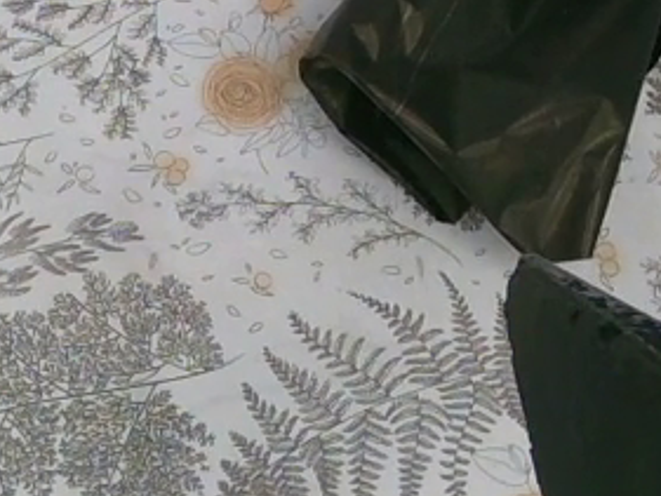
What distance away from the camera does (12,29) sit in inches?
16.68

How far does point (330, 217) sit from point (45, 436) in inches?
6.16

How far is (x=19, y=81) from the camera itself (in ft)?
1.37

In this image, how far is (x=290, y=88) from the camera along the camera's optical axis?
1.448 ft

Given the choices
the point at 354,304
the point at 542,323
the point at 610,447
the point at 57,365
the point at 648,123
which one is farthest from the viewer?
the point at 648,123

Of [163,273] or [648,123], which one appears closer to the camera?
[163,273]

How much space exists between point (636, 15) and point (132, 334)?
25.8 centimetres

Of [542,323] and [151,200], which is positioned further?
[151,200]

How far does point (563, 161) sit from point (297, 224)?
0.12 meters

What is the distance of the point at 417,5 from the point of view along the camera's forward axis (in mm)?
386

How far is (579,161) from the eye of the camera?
0.40 m

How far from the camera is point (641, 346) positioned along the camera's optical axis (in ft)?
0.35

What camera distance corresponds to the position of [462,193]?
0.39 m

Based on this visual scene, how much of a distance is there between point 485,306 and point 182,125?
16.2 centimetres

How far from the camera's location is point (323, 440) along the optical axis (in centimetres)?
39.7

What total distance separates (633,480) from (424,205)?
0.33 metres

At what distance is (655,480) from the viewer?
0.332 feet

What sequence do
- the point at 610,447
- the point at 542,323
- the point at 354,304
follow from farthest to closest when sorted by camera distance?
the point at 354,304, the point at 542,323, the point at 610,447

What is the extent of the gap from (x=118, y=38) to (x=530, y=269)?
1.103 feet

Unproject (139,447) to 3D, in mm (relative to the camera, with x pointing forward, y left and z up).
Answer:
(383, 79, -82)

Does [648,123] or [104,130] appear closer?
[104,130]

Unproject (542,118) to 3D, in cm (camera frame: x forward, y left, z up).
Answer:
(39.5, -8.9, 5.5)

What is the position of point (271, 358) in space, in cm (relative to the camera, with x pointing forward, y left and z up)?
(40.3, 2.6, -4.7)
